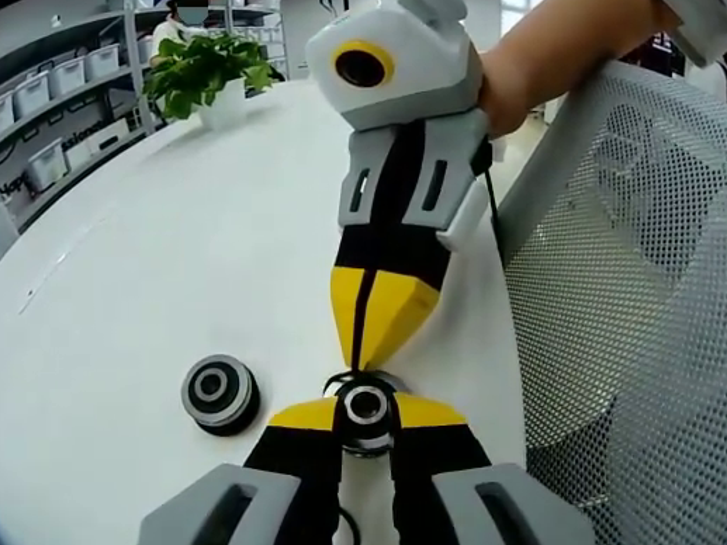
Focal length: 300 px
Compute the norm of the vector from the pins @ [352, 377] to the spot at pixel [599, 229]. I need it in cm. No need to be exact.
No pins in view, so I can't say.
